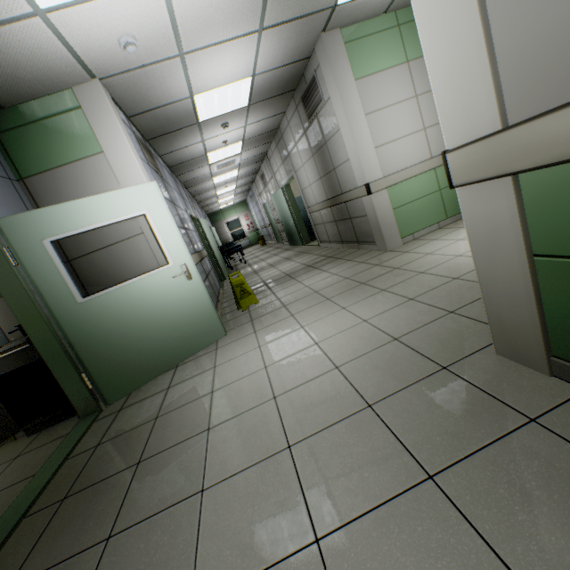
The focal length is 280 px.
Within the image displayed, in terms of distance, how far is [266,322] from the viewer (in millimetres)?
3643

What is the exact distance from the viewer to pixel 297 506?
1.22 m

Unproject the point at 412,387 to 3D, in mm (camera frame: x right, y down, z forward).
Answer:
(726, 584, 1619)

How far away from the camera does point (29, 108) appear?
3.12 metres

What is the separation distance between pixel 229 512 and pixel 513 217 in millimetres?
1812

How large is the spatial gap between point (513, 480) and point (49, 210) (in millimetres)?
3783

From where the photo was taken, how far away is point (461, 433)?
1.25m

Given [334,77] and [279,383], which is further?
[334,77]

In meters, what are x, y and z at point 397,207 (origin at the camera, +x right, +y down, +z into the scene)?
(1.85, -1.28, 4.68)

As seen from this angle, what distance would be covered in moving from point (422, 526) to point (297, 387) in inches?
44.4

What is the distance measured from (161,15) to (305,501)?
3982 millimetres

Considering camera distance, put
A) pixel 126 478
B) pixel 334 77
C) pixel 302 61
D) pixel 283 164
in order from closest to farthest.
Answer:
1. pixel 126 478
2. pixel 334 77
3. pixel 302 61
4. pixel 283 164

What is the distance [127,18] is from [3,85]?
1412 millimetres

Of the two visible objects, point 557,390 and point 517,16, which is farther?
point 557,390

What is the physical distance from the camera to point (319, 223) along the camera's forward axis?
7.50 meters

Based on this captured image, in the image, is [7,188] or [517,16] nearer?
[517,16]

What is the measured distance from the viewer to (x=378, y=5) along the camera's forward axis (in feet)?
12.8

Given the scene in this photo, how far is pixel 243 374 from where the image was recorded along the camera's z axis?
100 inches

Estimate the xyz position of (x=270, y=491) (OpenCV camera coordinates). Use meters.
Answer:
(-0.07, 0.97, 1.34)

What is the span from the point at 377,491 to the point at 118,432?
223 cm

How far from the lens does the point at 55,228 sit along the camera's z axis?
2.75 m

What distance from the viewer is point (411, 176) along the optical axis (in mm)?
4590

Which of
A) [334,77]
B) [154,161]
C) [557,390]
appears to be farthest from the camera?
[154,161]
